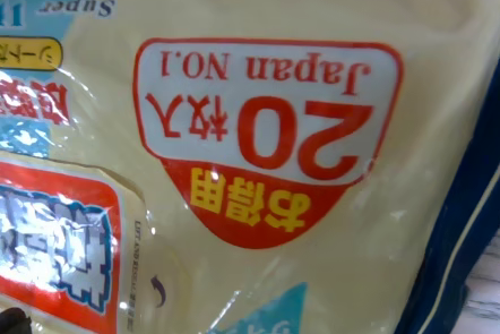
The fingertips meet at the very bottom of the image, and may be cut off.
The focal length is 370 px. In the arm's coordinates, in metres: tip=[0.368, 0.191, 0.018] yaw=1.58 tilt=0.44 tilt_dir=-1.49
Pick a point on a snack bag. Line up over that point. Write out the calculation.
Snack bag: at (212, 172)
Going straight down, the gripper lands at: (214, 312)
Error right in the image ≈ -0.005 m
Error up in the image ≈ 0.038 m
Image right, in the arm's axes = (cos(yaw), sin(yaw)) = (cos(1.58), sin(1.58)) = (-0.009, 1.000)
Image up, in the arm's axes = (-sin(yaw), cos(yaw)) = (-1.000, -0.009)
Move = error right * image right + error up * image up = -0.005 * (-0.009, 1.000) + 0.038 * (-1.000, -0.009) = (-0.038, -0.005) m
New position = tip + move = (0.368, 0.191) + (-0.038, -0.005) = (0.330, 0.186) m
Length of the move = sqrt((-0.038)^2 + (-0.005)^2) = 0.038 m
Lined up before moving (within 0.02 m)? 0.038 >= 0.02, so no
